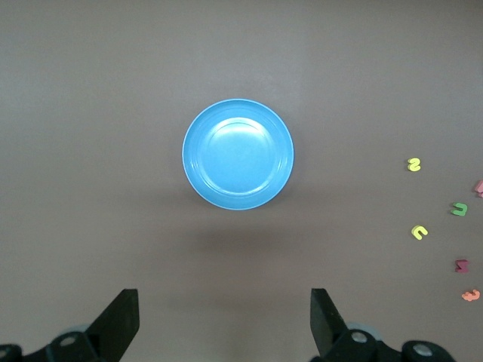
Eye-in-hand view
tool-frame up/down offset to the blue plate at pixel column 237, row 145: 101 millimetres up
the blue plate along-axis offset from the fingertips: 377 millimetres
